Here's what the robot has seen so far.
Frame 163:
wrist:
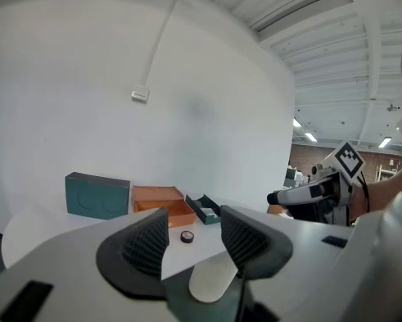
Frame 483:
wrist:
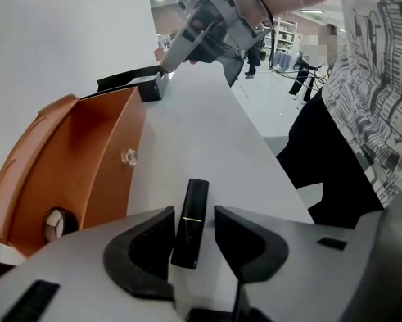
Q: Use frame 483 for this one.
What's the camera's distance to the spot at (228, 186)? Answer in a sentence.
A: The distance between the lens and the spot at (228, 186) is 13.3 cm.
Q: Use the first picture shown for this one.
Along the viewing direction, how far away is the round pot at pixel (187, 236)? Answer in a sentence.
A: From where the picture was taken, the round pot at pixel (187, 236) is about 41.8 cm away.
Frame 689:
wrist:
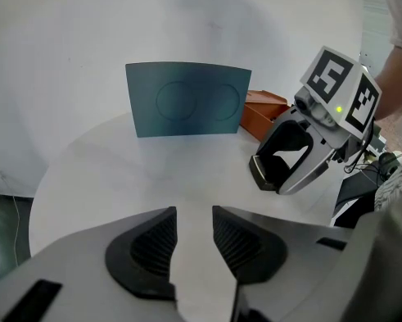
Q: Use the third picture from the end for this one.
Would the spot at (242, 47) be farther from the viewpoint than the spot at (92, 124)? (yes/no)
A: Yes.
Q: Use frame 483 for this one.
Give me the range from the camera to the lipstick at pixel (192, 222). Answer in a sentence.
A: The camera sees the lipstick at pixel (192, 222) at a depth of 10.2 cm.
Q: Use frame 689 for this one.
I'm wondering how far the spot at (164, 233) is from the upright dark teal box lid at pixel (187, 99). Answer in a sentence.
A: The distance of the upright dark teal box lid at pixel (187, 99) from the spot at (164, 233) is about 21.8 cm.
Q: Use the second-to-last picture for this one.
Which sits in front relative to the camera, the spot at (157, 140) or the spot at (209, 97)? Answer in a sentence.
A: In the comparison between the spot at (157, 140) and the spot at (209, 97), the closer to the camera is the spot at (157, 140).
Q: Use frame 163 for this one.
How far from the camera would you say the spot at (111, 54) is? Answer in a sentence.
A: Along the camera's viewing axis, the spot at (111, 54) is 45.2 cm out.
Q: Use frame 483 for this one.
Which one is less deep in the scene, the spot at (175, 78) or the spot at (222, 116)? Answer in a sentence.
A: Measured from the camera, the closer of the spot at (175, 78) and the spot at (222, 116) is the spot at (222, 116).
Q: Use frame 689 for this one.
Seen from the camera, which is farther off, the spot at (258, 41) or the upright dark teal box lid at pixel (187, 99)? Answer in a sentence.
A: Seen from the camera, of the spot at (258, 41) and the upright dark teal box lid at pixel (187, 99) the further one is the spot at (258, 41).
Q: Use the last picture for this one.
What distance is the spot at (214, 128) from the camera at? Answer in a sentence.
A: The picture puts the spot at (214, 128) at a depth of 27.8 cm.
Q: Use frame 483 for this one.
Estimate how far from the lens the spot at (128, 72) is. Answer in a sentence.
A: The distance from the camera to the spot at (128, 72) is 26.7 cm.
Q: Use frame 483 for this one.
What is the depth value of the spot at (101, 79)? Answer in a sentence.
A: The distance from the camera to the spot at (101, 79) is 26.7 cm.
